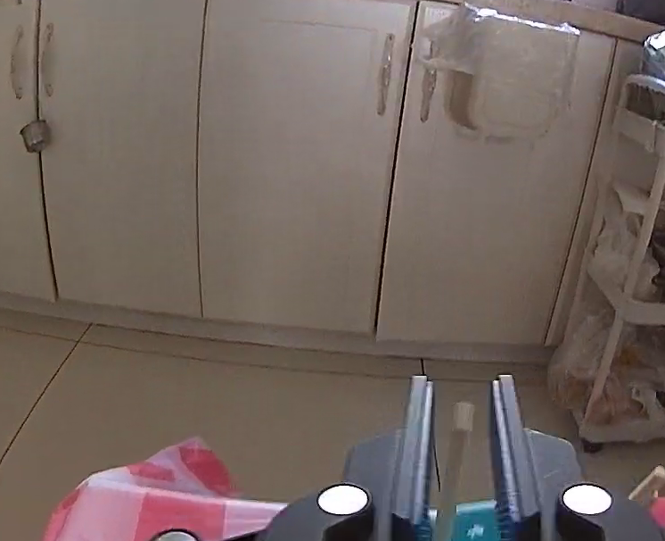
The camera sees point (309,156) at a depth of 98.3 cm.
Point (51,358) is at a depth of 110.0 cm.
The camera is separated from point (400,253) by 105.1 cm.
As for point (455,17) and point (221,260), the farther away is point (221,260).
